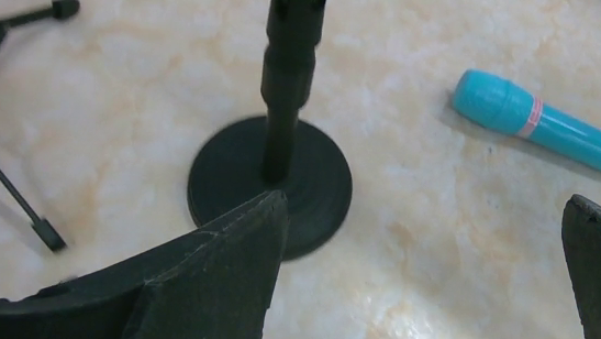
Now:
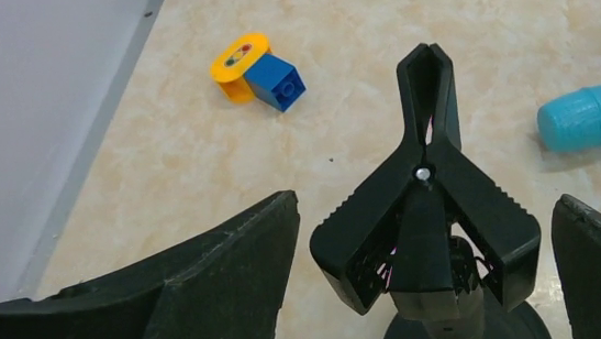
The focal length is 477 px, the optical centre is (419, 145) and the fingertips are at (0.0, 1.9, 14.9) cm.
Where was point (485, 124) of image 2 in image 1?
[422, 61]
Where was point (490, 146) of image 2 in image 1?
[413, 76]
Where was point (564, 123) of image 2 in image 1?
[474, 90]
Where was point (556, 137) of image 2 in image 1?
[462, 95]
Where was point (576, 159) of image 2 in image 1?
[465, 126]
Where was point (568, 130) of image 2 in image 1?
[473, 96]
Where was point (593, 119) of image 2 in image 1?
[496, 102]
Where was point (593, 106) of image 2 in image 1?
[502, 94]
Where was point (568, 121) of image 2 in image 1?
[478, 91]
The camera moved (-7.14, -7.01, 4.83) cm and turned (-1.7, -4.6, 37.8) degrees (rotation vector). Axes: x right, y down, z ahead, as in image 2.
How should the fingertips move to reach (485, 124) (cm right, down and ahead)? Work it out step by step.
Same point in image 1: (422, 61)
Lens distortion: small
Without the rotation = (422, 61) rotated by (1.7, 4.6, -37.8) degrees = (401, 51)
Disparity in x = 401 − 485 = -84 px
Pixels from centre = 401 − 419 = -18 px
Depth = (focal length × move right − pixels from centre × move ahead) / disparity = (477 × (-7.14) − (-18) × 4.83) / (-84) = (-3405.78 − (-86.94)) / (-84) = -3318.84 / (-84) = 39.5 cm
Right of the camera = (x − centre x) × depth / focal length = (485 − 419) × 39.5 / 477 = 5.5 cm
Down from the camera = (y − centre y) × depth / focal length = (124 − 145) × 39.5 / 477 = -1.7 cm
From the fingertips = (right, down, depth) − fingertips = (5.5, -1.7, 39.5) − (0.0, 1.9, 14.9) = (5.5, -3.6, 24.6) cm
Would the fingertips close on that exact spot? no
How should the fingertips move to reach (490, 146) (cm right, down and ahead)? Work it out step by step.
Same point in image 1: (413, 76)
Lens distortion: small
Without the rotation = (413, 76) rotated by (1.7, 4.6, -37.8) degrees = (403, 69)
Disparity in x = 403 − 490 = -87 px
Pixels from centre = 403 − 419 = -16 px
Depth = (focal length × move right − pixels from centre × move ahead) / disparity = (477 × (-7.14) − (-16) × 4.83) / (-87) = (-3405.78 − (-77.28)) / (-87) = -3328.5 / (-87) = 38.3 cm
Right of the camera = (x − centre x) × depth / focal length = (490 − 419) × 38.3 / 477 = 5.7 cm
Down from the camera = (y − centre y) × depth / focal length = (146 − 145) × 38.3 / 477 = 0.1 cm
From the fingertips = (right, down, depth) − fingertips = (5.7, 0.1, 38.3) − (0.0, 1.9, 14.9) = (5.7, -1.8, 23.4) cm
Would the fingertips close on that exact spot? no
